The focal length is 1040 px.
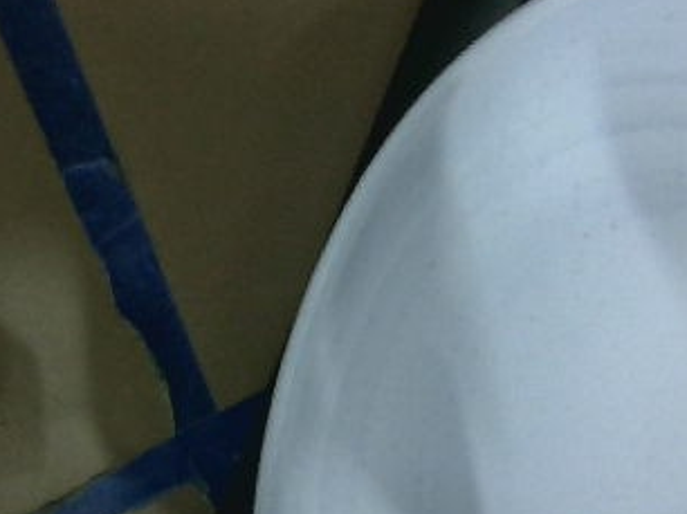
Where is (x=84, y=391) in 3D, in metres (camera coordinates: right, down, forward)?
(-0.045, 0.024, 0.180)

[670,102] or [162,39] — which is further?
[670,102]

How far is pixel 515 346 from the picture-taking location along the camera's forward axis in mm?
191

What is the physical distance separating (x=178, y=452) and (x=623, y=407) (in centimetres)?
8.4

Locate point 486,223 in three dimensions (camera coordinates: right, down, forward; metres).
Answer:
(0.024, -0.006, 0.182)

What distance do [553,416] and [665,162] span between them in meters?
0.051

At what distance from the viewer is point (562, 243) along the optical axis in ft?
0.628

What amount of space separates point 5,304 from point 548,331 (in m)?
0.096

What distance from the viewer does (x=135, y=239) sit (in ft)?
0.582

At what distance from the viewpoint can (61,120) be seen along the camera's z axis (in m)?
0.166

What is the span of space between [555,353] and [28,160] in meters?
0.100

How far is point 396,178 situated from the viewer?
6.24 inches

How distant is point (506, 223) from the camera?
0.184 m

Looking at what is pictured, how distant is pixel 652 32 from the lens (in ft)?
0.586

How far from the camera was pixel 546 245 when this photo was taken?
19.0 centimetres

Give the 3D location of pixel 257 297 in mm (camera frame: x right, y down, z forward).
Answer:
(-16, 7, 191)

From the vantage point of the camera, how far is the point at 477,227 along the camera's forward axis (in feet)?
0.595

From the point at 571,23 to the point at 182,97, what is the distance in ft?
0.211

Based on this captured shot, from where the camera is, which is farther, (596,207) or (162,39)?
(596,207)

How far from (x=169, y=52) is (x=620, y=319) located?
9.7 centimetres
